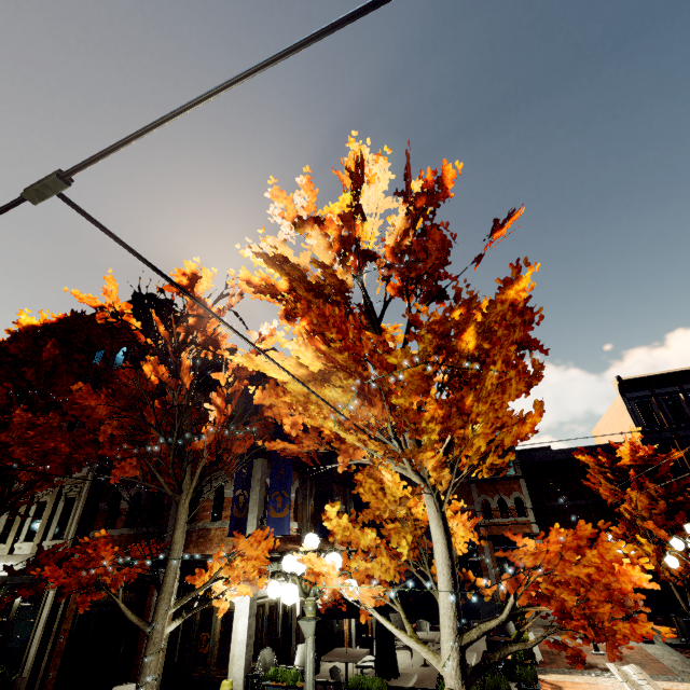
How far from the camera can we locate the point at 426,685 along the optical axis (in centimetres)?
1006

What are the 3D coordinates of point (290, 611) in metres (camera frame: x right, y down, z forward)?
(-1.71, 8.37, 10.83)

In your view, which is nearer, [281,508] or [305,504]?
[281,508]

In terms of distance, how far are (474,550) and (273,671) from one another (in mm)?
17643

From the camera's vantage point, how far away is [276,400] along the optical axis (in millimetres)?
5973

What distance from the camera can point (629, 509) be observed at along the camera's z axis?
49.2ft

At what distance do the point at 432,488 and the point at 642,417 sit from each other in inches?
1081

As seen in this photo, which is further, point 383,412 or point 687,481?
point 687,481

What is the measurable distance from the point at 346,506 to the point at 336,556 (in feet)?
37.9

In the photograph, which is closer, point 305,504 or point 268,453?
point 268,453

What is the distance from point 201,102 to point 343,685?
10177 mm

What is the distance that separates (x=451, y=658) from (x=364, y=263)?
5714 mm

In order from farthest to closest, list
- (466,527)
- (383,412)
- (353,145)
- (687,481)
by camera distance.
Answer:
(687,481)
(353,145)
(466,527)
(383,412)

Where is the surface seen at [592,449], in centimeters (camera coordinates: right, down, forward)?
(1669, 702, 2327)

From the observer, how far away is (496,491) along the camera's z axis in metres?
21.5

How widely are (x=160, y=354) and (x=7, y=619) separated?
11468mm

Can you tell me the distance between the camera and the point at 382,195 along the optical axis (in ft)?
20.7

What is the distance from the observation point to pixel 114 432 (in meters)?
6.92

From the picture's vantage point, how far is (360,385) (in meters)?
4.03

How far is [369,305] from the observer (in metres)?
6.11

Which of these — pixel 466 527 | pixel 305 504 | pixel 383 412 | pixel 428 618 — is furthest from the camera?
pixel 305 504

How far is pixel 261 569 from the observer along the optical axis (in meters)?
8.01

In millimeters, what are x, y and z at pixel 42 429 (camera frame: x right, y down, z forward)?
(-6023, 1686, 6871)
